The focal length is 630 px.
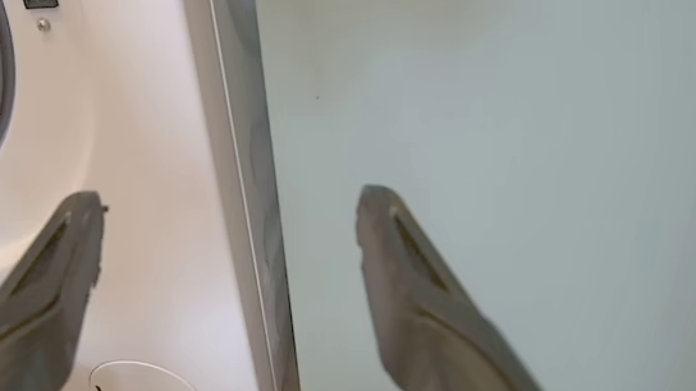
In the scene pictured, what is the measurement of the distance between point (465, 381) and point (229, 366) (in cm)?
50.3

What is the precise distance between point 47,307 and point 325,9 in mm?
294

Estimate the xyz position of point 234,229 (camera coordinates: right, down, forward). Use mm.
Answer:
(-81, 25, 453)

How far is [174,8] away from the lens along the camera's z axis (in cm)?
33.5

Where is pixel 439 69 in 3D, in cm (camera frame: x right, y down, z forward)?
(5.2, -7.2, 37.1)

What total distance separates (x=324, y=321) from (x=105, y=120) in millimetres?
234

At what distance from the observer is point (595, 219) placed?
44.3 cm

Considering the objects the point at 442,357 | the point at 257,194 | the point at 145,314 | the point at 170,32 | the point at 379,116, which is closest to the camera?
the point at 442,357

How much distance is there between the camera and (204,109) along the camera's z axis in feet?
1.252

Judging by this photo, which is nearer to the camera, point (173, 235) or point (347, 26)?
point (347, 26)

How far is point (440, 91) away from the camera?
38.0 centimetres

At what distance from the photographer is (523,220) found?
444mm

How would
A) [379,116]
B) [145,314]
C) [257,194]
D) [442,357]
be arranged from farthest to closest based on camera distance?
[145,314], [257,194], [379,116], [442,357]

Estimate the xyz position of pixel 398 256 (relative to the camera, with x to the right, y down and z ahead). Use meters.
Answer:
(0.007, 0.008, 0.094)

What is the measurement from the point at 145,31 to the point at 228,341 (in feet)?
0.932

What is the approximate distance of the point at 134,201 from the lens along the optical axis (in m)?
0.434

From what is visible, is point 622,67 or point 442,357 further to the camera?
point 622,67

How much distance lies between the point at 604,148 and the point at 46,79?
353 millimetres

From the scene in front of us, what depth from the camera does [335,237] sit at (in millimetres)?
456

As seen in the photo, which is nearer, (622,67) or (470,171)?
(622,67)

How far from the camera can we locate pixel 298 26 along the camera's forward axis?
0.351 m

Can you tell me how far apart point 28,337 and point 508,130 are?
356 mm

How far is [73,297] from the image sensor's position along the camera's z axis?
82 millimetres
